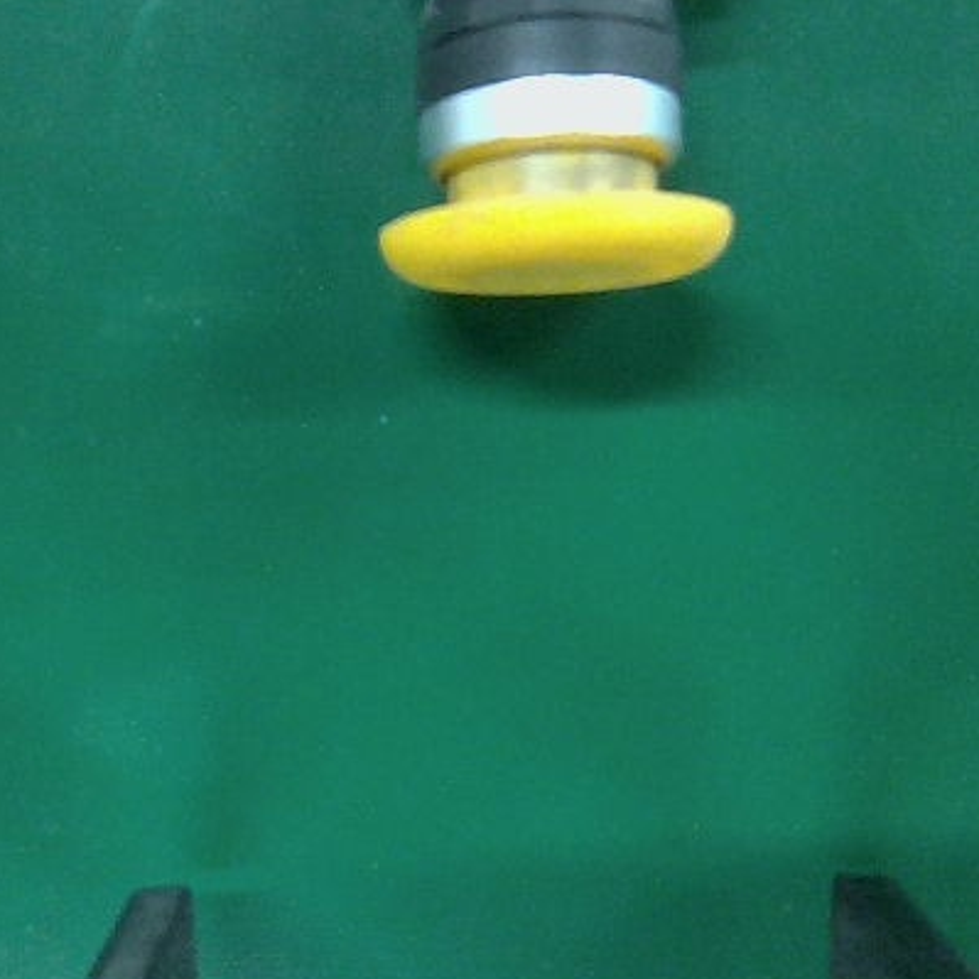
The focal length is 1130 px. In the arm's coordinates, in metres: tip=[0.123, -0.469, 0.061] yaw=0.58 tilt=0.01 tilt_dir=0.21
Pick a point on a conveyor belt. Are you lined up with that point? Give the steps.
Conveyor belt: at (246, 651)
Where the gripper would land: (508, 924)
Error right in the picture ~ -0.035 m
Error up in the picture ~ 0.042 m
Picture right, in the arm's axes = (cos(yaw), sin(yaw)) = (cos(0.58), sin(0.58)) = (0.836, 0.548)
Picture up, in the arm's axes = (-sin(yaw), cos(yaw)) = (-0.548, 0.836)
Move = error right * picture right + error up * picture up = -0.035 * (0.836, 0.548) + 0.042 * (-0.548, 0.836) = (-0.052, 0.016) m
New position = tip + move = (0.123, -0.469) + (-0.052, 0.016) = (0.071, -0.453) m
Distance to move = sqrt((-0.052)**2 + 0.016**2) = 0.054 m
Lined up (within 0.02 m)? 0.054 >= 0.02, so no
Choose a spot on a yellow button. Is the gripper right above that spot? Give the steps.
Yellow button: at (553, 236)
Where the gripper would land: (508, 924)
Error right in the picture ~ 0.003 m
Error up in the picture ~ 0.090 m
Picture right, in the arm's axes = (cos(yaw), sin(yaw)) = (cos(0.58), sin(0.58)) = (0.836, 0.548)
Picture up, in the arm's axes = (-sin(yaw), cos(yaw)) = (-0.548, 0.836)
Move = error right * picture right + error up * picture up = 0.003 * (0.836, 0.548) + 0.090 * (-0.548, 0.836) = (-0.047, 0.077) m
New position = tip + move = (0.123, -0.469) + (-0.047, 0.077) = (0.076, -0.392) m
Distance to move = sqrt((-0.047)**2 + 0.077**2) = 0.090 m
Lined up (within 0.02 m)? 0.090 >= 0.02, so no
